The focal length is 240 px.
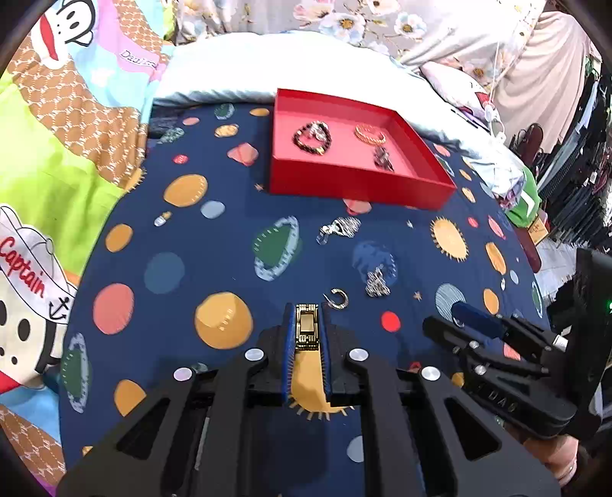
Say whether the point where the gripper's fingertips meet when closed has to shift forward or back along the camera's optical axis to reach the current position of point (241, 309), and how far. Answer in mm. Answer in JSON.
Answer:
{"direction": "forward", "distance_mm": 50}

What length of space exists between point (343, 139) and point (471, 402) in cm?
38.7

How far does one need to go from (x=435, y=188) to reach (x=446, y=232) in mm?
64

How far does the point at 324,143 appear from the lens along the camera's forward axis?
33.5 centimetres

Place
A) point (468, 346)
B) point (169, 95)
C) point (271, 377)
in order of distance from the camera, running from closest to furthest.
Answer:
1. point (271, 377)
2. point (468, 346)
3. point (169, 95)

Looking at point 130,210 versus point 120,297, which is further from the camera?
point 130,210

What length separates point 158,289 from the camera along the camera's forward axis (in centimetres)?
17.2

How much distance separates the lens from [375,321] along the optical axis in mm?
197

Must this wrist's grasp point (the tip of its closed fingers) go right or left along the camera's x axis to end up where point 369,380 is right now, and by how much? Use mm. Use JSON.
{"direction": "right", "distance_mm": 20}

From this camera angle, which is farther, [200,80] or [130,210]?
[200,80]

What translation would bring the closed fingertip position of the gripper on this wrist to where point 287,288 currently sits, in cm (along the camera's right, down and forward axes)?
(-1.6, -0.1, 6.9)

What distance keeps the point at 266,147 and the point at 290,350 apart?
291 millimetres

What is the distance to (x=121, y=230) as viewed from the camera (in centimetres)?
19.4

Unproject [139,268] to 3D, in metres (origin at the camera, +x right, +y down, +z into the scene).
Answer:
(-0.155, 0.019, 0.177)

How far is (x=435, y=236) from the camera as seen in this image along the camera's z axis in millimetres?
271

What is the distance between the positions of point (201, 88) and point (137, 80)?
157mm

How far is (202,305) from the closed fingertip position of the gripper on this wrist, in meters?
0.095

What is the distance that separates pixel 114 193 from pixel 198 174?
0.487ft

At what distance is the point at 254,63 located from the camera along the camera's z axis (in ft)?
1.527

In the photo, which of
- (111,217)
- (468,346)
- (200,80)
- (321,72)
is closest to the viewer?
(468,346)

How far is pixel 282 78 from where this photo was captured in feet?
1.367

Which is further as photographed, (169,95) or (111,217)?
(169,95)

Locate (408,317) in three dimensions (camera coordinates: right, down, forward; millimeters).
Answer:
(98, 66, 204)

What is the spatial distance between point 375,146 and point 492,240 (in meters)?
0.261

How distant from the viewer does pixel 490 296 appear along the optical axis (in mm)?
236

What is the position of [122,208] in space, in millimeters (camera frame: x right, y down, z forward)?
(-215, -47, 210)

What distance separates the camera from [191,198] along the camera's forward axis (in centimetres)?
23.3
